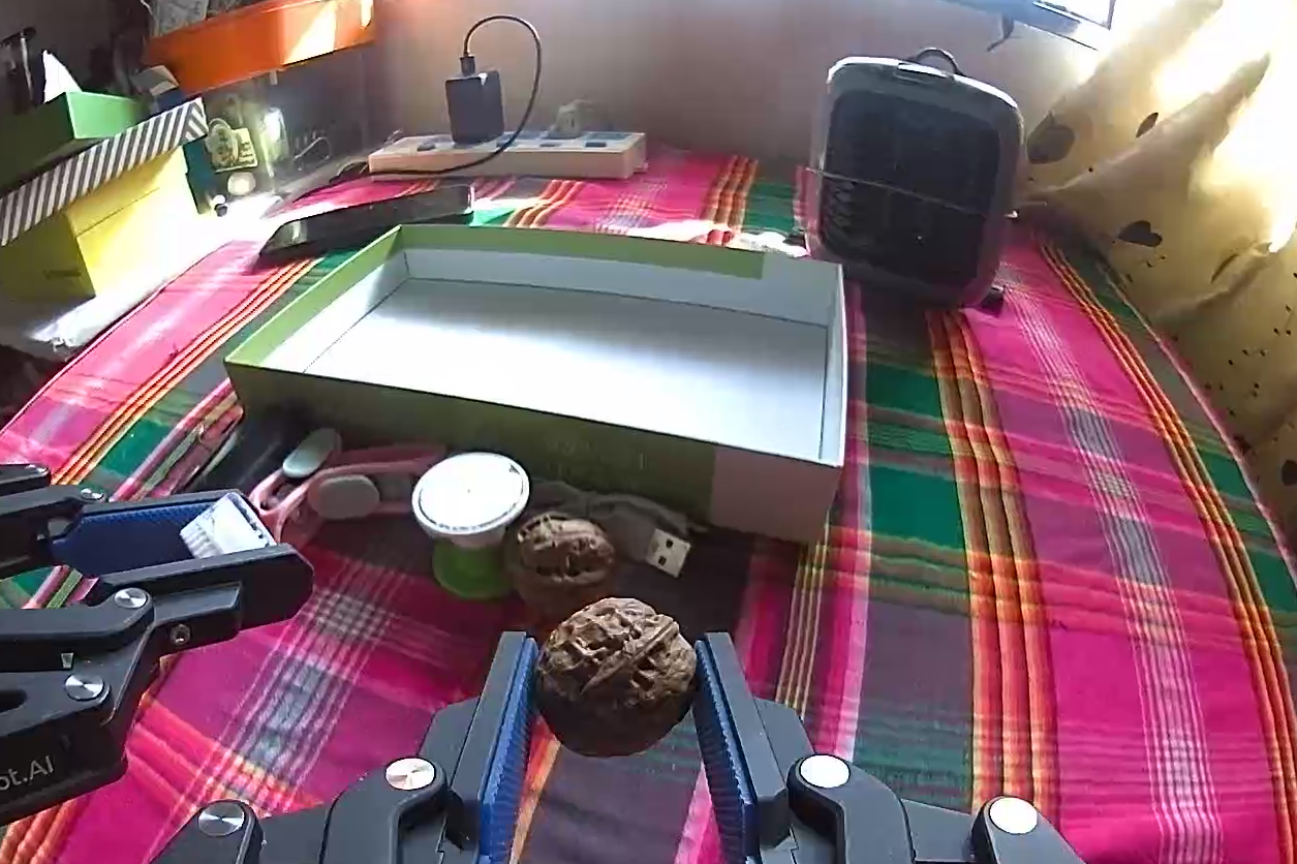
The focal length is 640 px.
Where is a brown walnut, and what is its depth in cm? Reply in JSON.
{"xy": [616, 689], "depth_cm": 10.5}
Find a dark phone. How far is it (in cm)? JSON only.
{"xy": [371, 217], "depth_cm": 41.4}
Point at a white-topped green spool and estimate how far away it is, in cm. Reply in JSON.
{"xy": [472, 523], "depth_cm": 17.0}
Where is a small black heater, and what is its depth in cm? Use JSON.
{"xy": [912, 184], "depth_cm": 27.7}
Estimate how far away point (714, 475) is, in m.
0.19
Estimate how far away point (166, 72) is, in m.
0.46
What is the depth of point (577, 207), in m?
0.43
